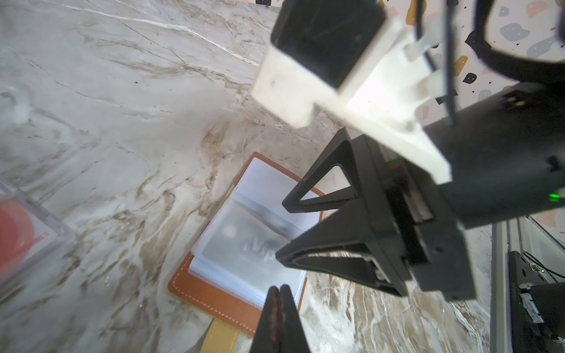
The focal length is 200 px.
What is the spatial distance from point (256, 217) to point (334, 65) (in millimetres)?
148

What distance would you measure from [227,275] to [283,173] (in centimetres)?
12.5

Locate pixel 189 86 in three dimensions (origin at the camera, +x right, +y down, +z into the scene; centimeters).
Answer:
(-12.2, -10.9, 26.4)

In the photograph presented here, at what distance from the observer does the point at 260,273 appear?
16.5 centimetres

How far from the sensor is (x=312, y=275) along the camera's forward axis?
7.56 inches

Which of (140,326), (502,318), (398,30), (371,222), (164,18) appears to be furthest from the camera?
(164,18)

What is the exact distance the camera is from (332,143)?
153mm

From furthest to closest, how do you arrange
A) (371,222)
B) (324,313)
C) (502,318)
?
(502,318)
(324,313)
(371,222)

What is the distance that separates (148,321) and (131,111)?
0.186 meters

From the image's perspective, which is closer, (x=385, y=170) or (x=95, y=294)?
(x=385, y=170)

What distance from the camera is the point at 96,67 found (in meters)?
0.221

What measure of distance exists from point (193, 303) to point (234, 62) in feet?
1.083

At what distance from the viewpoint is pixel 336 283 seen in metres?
0.198

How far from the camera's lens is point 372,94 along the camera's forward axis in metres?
0.080

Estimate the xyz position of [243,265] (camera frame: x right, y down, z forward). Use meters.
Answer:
(-0.032, 0.069, 0.163)

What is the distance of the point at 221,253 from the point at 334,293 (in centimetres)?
11.5

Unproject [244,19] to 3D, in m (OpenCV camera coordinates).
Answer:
(-0.082, -0.314, 0.441)

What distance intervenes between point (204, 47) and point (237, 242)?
30.3 centimetres

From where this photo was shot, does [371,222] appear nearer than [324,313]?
Yes

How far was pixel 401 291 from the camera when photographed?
11.1 centimetres

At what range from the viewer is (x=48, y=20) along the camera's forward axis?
0.229m

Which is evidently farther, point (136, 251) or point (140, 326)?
point (136, 251)

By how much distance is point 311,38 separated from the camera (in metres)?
0.067
